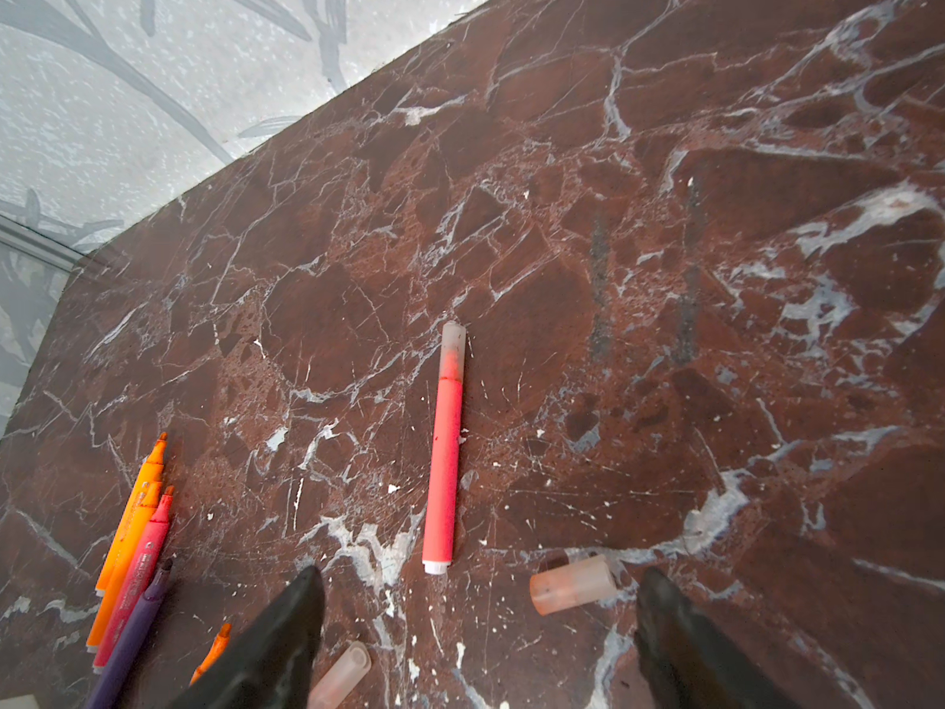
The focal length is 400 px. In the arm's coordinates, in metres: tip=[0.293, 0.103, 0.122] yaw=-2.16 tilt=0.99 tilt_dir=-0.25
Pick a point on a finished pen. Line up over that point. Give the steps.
Finished pen: at (444, 454)
Where the gripper would land: (575, 572)
Gap right in the image: about -0.066 m
Gap up in the image: about 0.056 m
Image right, in the arm's axes = (cos(yaw), sin(yaw)) = (cos(-2.16), sin(-2.16)) = (-0.556, -0.831)
Image up, in the arm's axes = (-sin(yaw), cos(yaw)) = (0.831, -0.556)
Move = gap right * image right + gap up * image up = -0.066 * (-0.556, -0.831) + 0.056 * (0.831, -0.556) = (0.083, 0.024) m
New position = tip + move = (0.293, 0.103) + (0.083, 0.024) = (0.376, 0.127) m
Distance to move = sqrt(0.083^2 + 0.024^2) = 0.086 m
Lined up before the move (within 0.02 m)? 0.086 >= 0.02, so no
